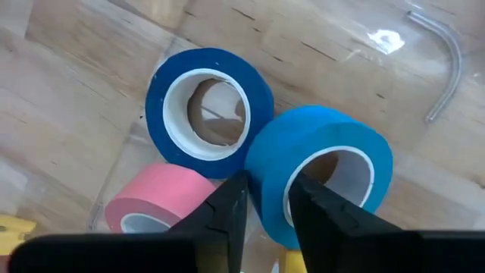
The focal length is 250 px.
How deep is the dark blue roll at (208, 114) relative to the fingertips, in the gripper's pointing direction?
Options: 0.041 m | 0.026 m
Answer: 0.041 m
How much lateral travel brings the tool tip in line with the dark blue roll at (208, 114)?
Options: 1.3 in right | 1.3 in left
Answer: 1.3 in left
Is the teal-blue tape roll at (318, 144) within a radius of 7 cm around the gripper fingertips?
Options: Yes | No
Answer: Yes
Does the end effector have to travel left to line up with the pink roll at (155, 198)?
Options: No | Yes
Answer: Yes
